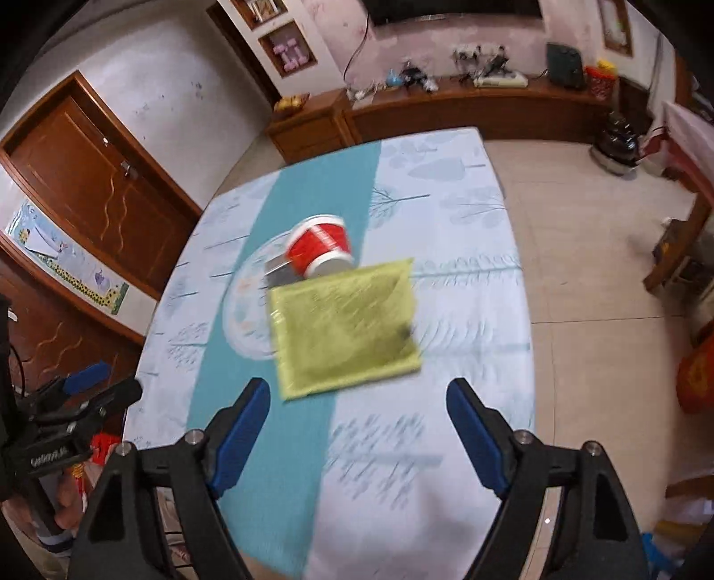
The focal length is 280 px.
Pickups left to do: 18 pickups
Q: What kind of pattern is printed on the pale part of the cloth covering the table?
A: Leaf and plant shapes
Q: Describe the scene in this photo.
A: A gripper with two open fingers points toward a table in a tiled room. On the table are a yellow-green pouch and a red and white cup. Wooden doors are on the left, and a low wooden cabinet with various items on it runs along the back wall.
Q: How far away from the viewer does the point at (173, 195) sit? A rough figure will do.
A: 70 in
Q: Who's closer to the camera, the green-yellow pouch at (346, 328) or the point at (199, 308)?
A: the green-yellow pouch at (346, 328)
Q: Pick the nearer of the point at (546, 138) and the tipped red cup at (321, 246).
A: the tipped red cup at (321, 246)
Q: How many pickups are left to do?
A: There are 18 pickups left to do.
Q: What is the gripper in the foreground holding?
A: Nothing
